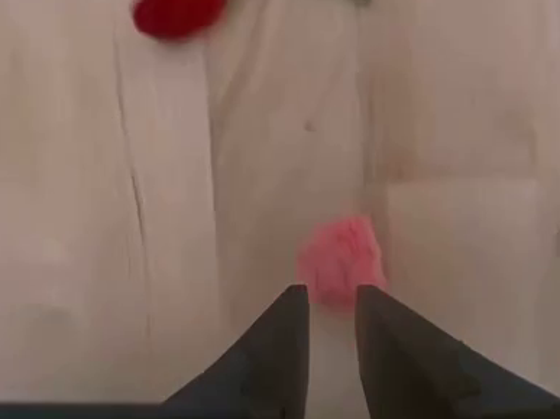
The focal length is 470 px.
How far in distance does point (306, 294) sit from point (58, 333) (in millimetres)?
107

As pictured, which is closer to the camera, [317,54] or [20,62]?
[317,54]

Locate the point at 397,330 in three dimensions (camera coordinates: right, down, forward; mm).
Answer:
(20, 21, 80)

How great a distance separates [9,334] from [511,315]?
6.51 inches

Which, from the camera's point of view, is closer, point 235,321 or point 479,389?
point 479,389

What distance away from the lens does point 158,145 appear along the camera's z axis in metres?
0.150

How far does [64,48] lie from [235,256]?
8.9 cm

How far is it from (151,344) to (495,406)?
122mm

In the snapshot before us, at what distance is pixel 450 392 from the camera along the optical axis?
0.059 metres

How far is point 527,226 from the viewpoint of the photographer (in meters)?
0.126

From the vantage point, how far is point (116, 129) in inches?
6.01

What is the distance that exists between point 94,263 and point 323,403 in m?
0.087

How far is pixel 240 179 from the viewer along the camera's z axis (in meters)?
0.144

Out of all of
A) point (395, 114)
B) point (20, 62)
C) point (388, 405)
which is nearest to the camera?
point (388, 405)

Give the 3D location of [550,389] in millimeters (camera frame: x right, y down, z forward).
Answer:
(76, 50, 127)

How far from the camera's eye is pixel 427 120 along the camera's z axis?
131mm

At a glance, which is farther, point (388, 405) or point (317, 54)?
point (317, 54)

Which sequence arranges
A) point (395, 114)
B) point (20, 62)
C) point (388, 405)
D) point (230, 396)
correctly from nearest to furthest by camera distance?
point (230, 396) < point (388, 405) < point (395, 114) < point (20, 62)

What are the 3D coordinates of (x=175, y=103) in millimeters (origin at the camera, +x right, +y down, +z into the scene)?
(-32, -33, 148)

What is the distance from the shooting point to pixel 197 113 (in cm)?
14.6

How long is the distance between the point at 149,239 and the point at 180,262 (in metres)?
0.013

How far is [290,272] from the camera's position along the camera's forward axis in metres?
0.142

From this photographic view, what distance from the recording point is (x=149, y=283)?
15.3cm
